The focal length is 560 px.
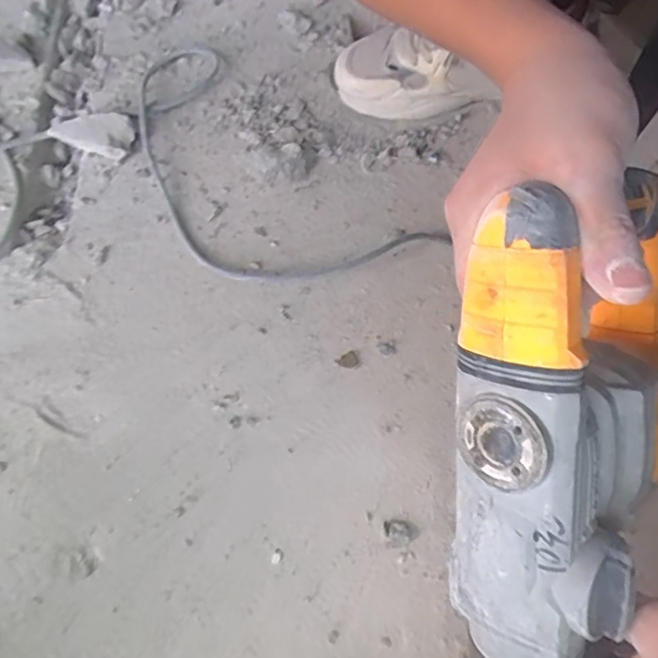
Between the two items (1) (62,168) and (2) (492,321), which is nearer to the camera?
(2) (492,321)

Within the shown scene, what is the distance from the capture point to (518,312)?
0.242 meters

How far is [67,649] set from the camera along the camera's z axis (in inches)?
16.20

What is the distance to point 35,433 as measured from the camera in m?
0.481

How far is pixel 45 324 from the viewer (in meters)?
0.520

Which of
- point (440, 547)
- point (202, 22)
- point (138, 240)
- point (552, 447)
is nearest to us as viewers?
point (552, 447)

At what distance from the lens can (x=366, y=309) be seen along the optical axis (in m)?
0.524

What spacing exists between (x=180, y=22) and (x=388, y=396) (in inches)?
21.79

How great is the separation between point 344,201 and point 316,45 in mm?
240

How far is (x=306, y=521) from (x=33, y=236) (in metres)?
0.403

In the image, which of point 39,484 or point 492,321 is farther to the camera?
point 39,484

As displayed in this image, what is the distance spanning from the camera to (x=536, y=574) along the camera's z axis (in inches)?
10.52

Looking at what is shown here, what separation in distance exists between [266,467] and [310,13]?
0.572m

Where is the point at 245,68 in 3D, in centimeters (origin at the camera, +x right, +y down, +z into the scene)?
(-10.2, -31.5, 67.3)

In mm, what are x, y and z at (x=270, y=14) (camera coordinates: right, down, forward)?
(-76, -405, 718)

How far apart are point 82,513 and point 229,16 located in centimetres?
61.8

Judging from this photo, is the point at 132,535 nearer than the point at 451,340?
Yes

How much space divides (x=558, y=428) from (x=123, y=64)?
676 mm

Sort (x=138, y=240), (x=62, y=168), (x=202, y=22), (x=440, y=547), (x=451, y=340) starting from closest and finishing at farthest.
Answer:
1. (x=440, y=547)
2. (x=451, y=340)
3. (x=138, y=240)
4. (x=62, y=168)
5. (x=202, y=22)

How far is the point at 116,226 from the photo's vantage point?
573mm

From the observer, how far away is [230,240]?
56.1cm

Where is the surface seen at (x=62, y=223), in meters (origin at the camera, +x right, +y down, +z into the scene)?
(-0.280, -0.111, 0.586)

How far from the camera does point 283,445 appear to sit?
473 millimetres
